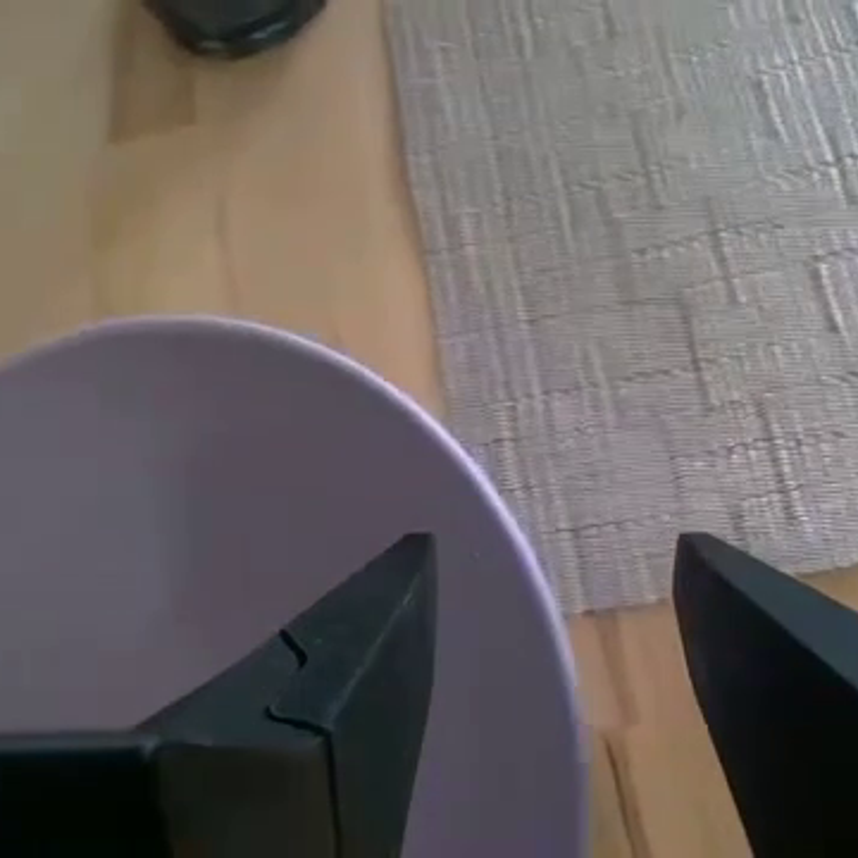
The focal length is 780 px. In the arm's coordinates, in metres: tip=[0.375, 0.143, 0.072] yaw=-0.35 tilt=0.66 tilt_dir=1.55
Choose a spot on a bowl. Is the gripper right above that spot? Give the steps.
Bowl: at (148, 599)
Spot straight below the gripper: (611, 593)
Error right in the image ≈ -0.105 m
Error up in the image ≈ -0.002 m
Image right, in the arm's axes = (cos(yaw), sin(yaw)) = (cos(-0.35), sin(-0.35)) = (0.939, -0.343)
Image up, in the arm's axes = (-sin(yaw), cos(yaw)) = (0.343, 0.939)
Move = error right × image right + error up × image up = -0.105 × (0.939, -0.343) + (-0.002) × (0.343, 0.939) = (-0.099, 0.034) m
Target = tip + move = (0.375, 0.143) + (-0.099, 0.034) = (0.276, 0.177) m
Distance to move = √((-0.099)² + 0.034²) = 0.105 m
Lined up (within 0.02 m)? 0.105 ≥ 0.02, so no
